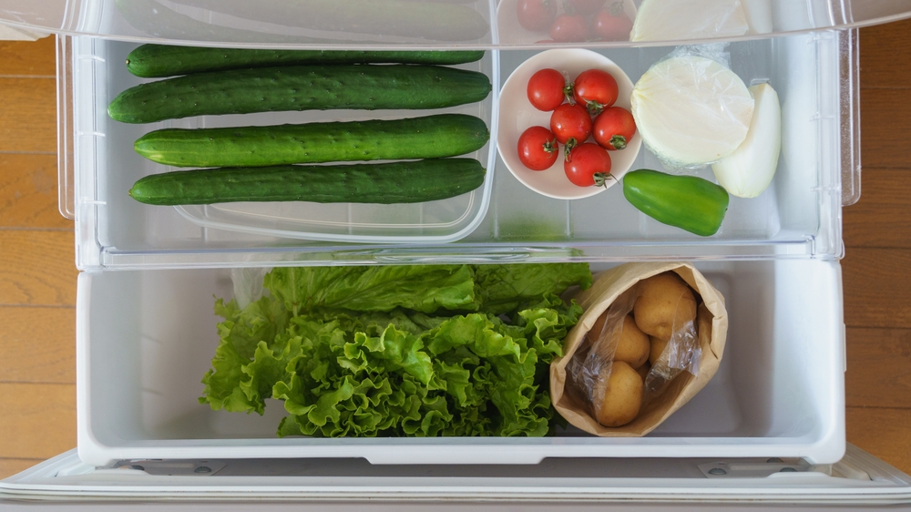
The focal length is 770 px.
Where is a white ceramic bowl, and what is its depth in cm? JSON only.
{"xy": [531, 117], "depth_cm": 47.7}
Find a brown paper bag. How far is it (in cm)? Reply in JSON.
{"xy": [678, 384], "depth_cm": 52.5}
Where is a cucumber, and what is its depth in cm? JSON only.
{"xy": [299, 92], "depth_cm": 45.3}
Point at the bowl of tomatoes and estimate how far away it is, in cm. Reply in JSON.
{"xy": [568, 123], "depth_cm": 45.5}
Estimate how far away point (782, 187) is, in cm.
46.5
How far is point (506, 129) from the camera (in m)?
0.476
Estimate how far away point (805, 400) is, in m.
0.495
